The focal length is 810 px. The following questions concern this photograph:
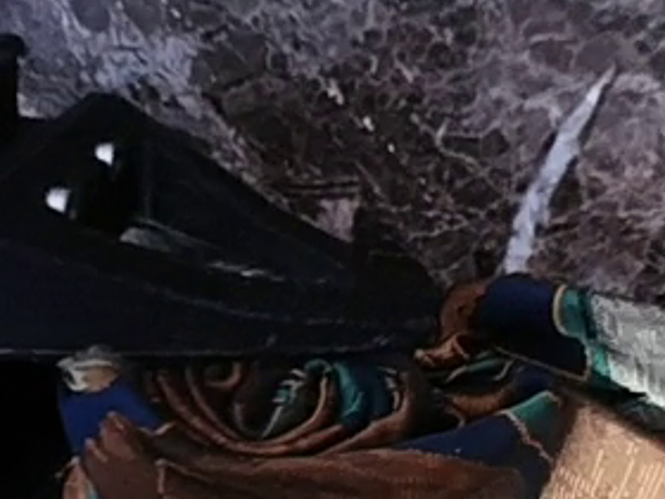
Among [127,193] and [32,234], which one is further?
[127,193]

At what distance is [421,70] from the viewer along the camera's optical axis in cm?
13.2

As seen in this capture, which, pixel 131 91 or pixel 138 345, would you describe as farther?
pixel 131 91

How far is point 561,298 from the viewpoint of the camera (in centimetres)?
12.1

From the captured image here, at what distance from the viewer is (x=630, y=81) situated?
10.9 centimetres

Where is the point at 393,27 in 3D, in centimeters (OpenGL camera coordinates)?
(1.1, 3.7, -13.2)

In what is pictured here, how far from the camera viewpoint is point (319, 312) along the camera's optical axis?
4.77 inches

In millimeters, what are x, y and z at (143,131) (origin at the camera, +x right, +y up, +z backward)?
(-35, 22, -146)

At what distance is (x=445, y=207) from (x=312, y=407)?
0.141ft

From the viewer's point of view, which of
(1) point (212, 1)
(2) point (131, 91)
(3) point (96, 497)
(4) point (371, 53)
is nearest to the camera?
(3) point (96, 497)

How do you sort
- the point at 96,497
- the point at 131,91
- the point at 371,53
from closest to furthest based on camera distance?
1. the point at 96,497
2. the point at 371,53
3. the point at 131,91

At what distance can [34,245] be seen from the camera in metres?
0.106

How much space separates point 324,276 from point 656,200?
5.6 cm

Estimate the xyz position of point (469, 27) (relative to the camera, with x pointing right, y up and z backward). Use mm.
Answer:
(22, 34, -123)

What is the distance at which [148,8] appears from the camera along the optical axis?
17.1 centimetres

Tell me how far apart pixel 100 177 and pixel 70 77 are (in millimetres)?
71

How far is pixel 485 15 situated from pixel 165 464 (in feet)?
0.263

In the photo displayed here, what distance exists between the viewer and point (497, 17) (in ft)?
0.390

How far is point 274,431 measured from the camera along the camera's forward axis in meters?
0.112

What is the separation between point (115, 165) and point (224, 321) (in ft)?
0.153

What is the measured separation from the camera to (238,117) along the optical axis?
164 millimetres
